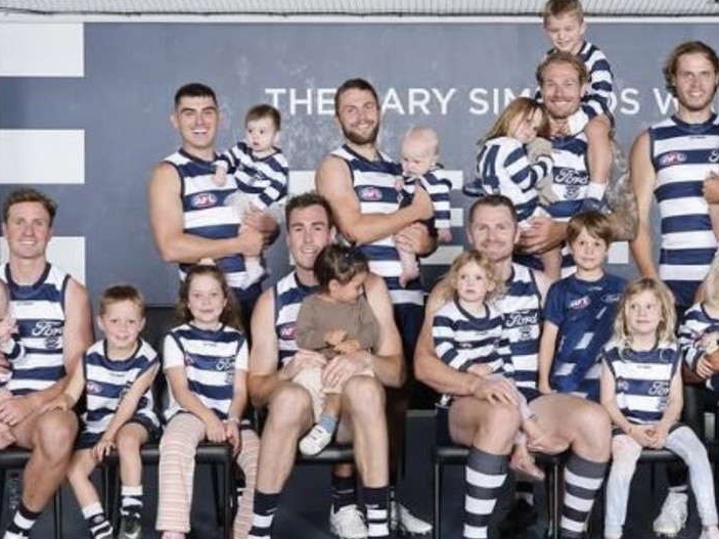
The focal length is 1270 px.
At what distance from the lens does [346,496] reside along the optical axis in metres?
4.13

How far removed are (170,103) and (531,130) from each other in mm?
2969

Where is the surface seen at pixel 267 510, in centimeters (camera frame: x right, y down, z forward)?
(-25, 67, 355)

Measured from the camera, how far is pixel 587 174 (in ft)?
13.5

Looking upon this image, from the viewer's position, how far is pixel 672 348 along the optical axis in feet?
11.8

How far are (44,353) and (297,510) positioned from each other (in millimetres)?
1094

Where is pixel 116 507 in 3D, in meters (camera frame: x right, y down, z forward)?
(-0.75, 0.74, 4.02)

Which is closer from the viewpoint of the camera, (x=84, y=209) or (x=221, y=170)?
(x=221, y=170)

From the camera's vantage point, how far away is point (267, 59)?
6.52 m

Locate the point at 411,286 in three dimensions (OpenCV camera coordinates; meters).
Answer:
(0.18, 0.06, 4.26)

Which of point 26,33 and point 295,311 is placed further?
point 26,33

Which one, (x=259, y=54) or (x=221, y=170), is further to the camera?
(x=259, y=54)

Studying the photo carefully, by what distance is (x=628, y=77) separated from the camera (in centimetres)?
641

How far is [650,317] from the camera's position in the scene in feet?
11.6

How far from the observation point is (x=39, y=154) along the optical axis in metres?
6.57

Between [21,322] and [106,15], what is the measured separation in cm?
298

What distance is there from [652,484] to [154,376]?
1.75m

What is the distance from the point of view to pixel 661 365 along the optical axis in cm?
359

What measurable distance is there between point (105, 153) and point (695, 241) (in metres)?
3.49

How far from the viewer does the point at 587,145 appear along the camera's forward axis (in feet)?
13.5

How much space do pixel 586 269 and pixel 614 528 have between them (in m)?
0.76
